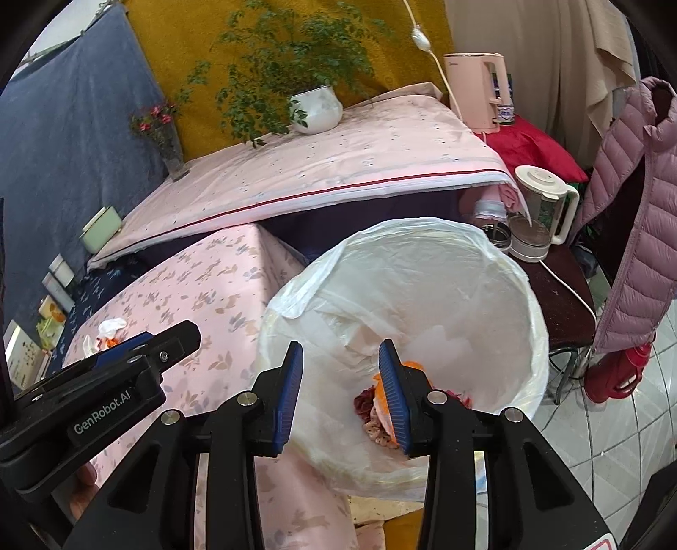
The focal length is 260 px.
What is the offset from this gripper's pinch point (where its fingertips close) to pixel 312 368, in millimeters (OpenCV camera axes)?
(-32, 59, 156)

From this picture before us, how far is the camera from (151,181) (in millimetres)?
1018

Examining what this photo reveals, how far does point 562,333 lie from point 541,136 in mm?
551

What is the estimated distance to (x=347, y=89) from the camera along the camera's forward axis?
73.1cm

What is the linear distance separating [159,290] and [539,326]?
53.7 cm

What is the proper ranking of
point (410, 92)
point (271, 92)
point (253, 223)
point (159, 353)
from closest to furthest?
point (159, 353) → point (253, 223) → point (271, 92) → point (410, 92)

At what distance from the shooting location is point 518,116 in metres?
0.62

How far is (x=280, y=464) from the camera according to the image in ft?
0.53

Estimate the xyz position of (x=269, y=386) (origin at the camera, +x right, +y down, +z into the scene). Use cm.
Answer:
(-2.6, 3.7, 8.8)

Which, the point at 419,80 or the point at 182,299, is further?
the point at 419,80

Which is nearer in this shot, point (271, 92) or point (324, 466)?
point (324, 466)

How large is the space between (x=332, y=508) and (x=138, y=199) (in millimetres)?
1428

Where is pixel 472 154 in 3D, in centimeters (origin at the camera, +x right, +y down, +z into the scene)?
(21.0, -20.7, 34.1)

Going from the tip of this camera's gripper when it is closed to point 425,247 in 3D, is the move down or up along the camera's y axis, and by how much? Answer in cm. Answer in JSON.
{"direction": "up", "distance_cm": 7.8}

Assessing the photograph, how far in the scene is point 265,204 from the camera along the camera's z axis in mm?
425

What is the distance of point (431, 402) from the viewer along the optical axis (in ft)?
0.24

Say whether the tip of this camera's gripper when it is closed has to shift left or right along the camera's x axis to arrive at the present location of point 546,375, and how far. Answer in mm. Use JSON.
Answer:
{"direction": "right", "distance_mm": 144}

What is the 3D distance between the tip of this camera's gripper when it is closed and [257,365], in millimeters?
116

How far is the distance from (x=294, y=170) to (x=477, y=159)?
33.5cm

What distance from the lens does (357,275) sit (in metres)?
0.31

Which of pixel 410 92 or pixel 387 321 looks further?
pixel 410 92

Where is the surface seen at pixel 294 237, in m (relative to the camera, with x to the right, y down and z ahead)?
(-0.116, -0.119, 0.655)

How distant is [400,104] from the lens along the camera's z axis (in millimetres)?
716

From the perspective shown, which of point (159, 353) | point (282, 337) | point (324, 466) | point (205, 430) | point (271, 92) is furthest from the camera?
point (271, 92)

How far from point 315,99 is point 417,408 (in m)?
0.77

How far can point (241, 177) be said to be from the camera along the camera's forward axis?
1.878ft
